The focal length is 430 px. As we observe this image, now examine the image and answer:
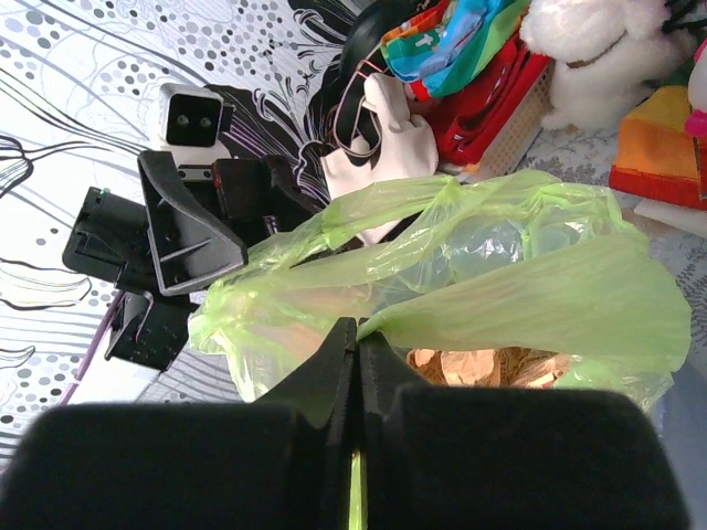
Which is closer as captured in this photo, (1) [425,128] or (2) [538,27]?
(2) [538,27]

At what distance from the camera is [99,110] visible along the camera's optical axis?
0.669 m

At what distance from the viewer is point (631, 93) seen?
0.543 metres

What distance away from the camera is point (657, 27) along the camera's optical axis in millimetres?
471

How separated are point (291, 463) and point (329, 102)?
906 millimetres

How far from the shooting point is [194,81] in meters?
0.730

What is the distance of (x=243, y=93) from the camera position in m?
0.776

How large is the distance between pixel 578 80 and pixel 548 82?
7.1cm

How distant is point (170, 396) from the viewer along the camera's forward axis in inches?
32.99

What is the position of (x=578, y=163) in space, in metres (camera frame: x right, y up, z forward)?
(0.321, 0.154, 0.612)

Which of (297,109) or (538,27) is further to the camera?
(297,109)

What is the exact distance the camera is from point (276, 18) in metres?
0.775

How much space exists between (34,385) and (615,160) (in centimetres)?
93.5

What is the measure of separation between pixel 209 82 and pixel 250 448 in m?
0.826

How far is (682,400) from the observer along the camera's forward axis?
0.412 m

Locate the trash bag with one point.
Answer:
(530,299)

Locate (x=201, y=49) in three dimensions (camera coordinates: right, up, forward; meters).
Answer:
(-0.262, 0.378, 0.724)

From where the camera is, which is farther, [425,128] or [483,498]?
[425,128]

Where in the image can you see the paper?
[497,366]
